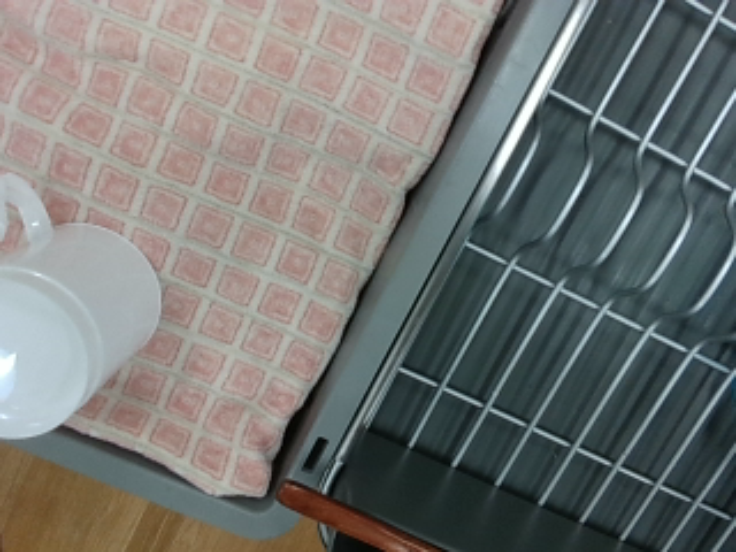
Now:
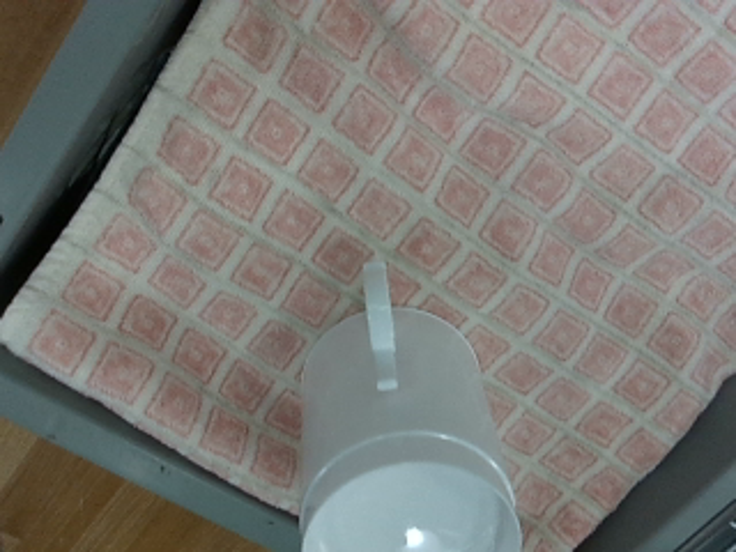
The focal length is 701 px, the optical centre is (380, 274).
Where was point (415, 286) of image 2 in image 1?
[72, 206]
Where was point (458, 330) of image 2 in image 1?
[121, 239]
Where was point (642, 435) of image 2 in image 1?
[314, 312]
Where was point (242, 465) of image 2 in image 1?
out of view
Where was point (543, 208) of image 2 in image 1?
[156, 123]
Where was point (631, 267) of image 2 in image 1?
[255, 165]
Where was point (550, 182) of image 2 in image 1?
[154, 101]
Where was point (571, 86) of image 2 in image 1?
[142, 22]
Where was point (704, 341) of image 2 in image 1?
[340, 218]
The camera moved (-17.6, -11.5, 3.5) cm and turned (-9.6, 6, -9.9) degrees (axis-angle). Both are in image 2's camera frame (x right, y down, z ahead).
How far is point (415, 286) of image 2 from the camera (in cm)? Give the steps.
Same point in image 1: (72, 206)
Lens distortion: small
Without the rotation = (72, 206) rotated by (9.6, -6, 9.9) degrees = (-5, 13)
Shift in x = -5 - 415 = -420 px
Pixels from centre = -5 - 380 = -385 px
Depth = (focal length * move right - pixels from centre * move ahead) / shift = (701 * (-17.6) - (-385) * 3.5) / (-420) = (-12337.6 - (-1347.5)) / (-420) = -10990.1 / (-420) = 26.2 cm
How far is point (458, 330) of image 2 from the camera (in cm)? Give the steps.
Same point in image 1: (121, 239)
Lens distortion: small
Without the rotation = (121, 239) rotated by (9.6, -6, 9.9) degrees = (46, 60)
Shift in x = 46 - 458 = -412 px
Pixels from centre = 46 - 380 = -334 px
Depth = (focal length * move right - pixels from centre * move ahead) / shift = (701 * (-17.6) - (-334) * 3.5) / (-412) = (-12337.6 - (-1169)) / (-412) = -11168.6 / (-412) = 27.1 cm
